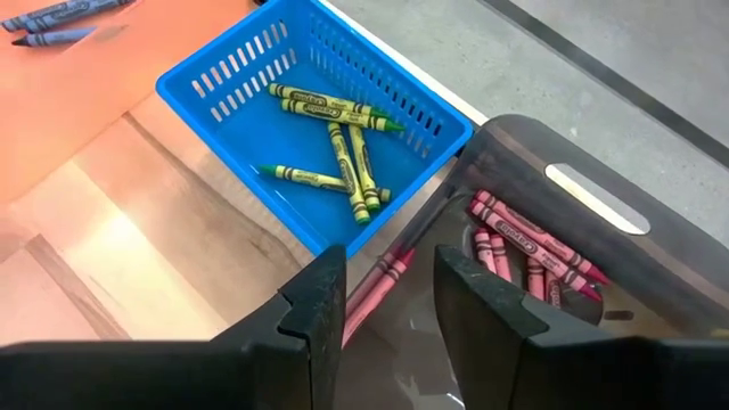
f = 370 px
<question>Determine the lateral and vertical displacement of the end effector required to align it with the blue bin located at (x=216, y=84) in the gripper's own frame.</question>
<answer>Left by 0.105 m / up by 0.043 m.</answer>
<question>right of the claw: the grey bin located at (x=638, y=246)?</question>
<answer>Yes.</answer>
<question>Forward distance along the gripper's pointing direction, fingertips to the blue bin located at (x=216, y=84)?</question>
<answer>0.155 m.</answer>
<question>What is the projected distance from the fingertips to the grey bin located at (x=638, y=246) along the approach direction?</question>
<answer>0.078 m.</answer>
